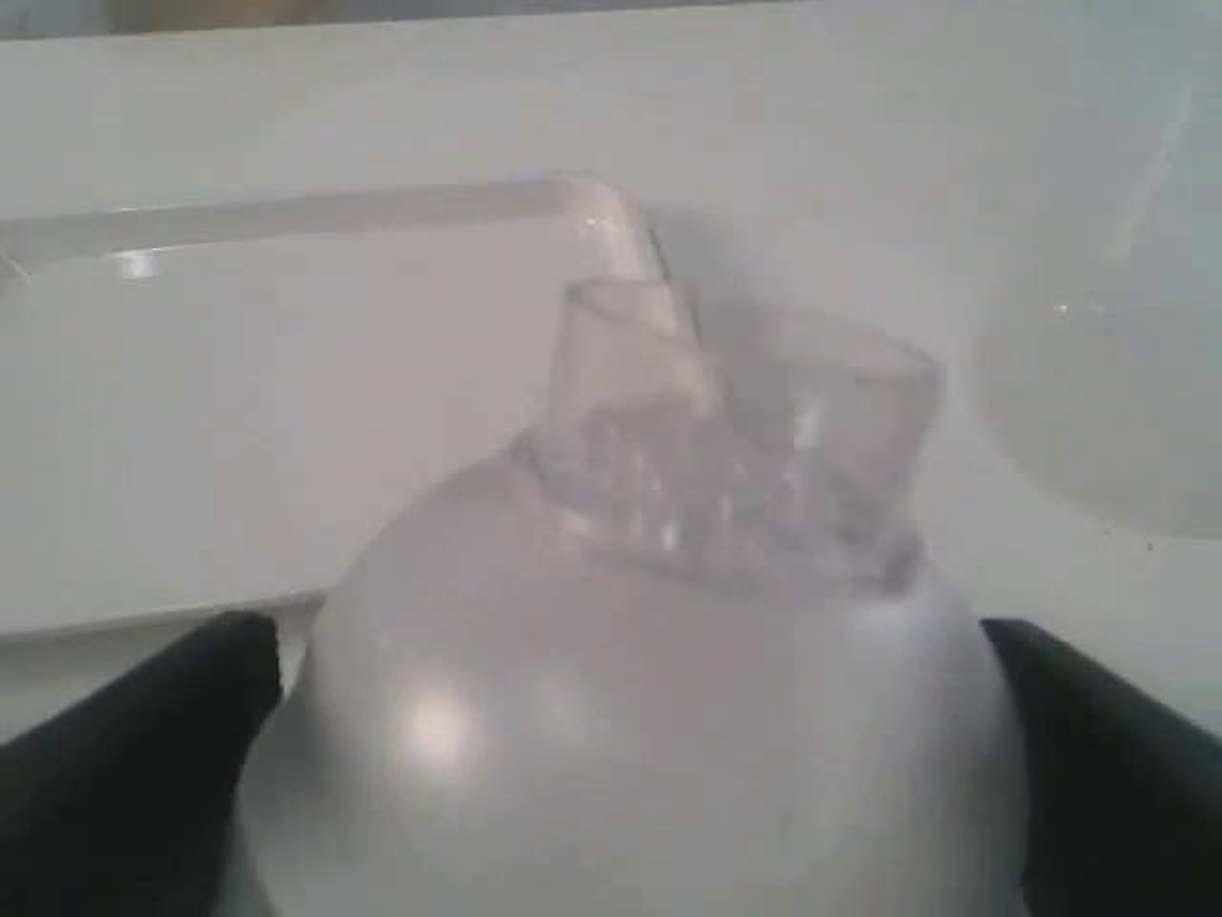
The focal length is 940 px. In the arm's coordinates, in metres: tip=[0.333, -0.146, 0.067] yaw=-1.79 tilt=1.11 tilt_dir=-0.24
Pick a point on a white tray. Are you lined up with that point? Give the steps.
White tray: pixel (193, 423)
Going straight down, the gripper lands at: (603, 863)
Offset right in the picture ≈ -0.114 m
Offset up in the picture ≈ 0.120 m
Picture right, in the arm's axes = (cos(yaw), sin(yaw)) = (cos(-1.79), sin(-1.79)) = (-0.217, -0.976)
Picture up, in the arm's axes = (-sin(yaw), cos(yaw)) = (0.976, -0.217)
Move = offset right · picture right + offset up · picture up = -0.114 · (-0.217, -0.976) + 0.120 · (0.976, -0.217) = (0.142, 0.085) m
New position = tip + move = (0.333, -0.146) + (0.142, 0.085) = (0.475, -0.061) m
Length of the move = √(0.142² + 0.085²) = 0.165 m
Lined up (within 0.02 m)? 0.165 ≥ 0.02, so no
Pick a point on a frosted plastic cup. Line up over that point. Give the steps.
Frosted plastic cup: pixel (1117, 344)
Going straight down, the gripper lands at: (603, 863)
Offset right in the picture ≈ 0.156 m
Offset up in the picture ≈ 0.154 m
Picture right, in the arm's axes = (cos(yaw), sin(yaw)) = (cos(-1.79), sin(-1.79)) = (-0.217, -0.976)
Picture up, in the arm's axes = (-sin(yaw), cos(yaw)) = (0.976, -0.217)
Move = offset right · picture right + offset up · picture up = 0.156 · (-0.217, -0.976) + 0.154 · (0.976, -0.217) = (0.116, -0.186) m
New position = tip + move = (0.333, -0.146) + (0.116, -0.186) = (0.449, -0.332) m
Length of the move = √(0.116² + (-0.186)²) = 0.219 m
Already lined up (within 0.02 m)? 0.219 ≥ 0.02, so no
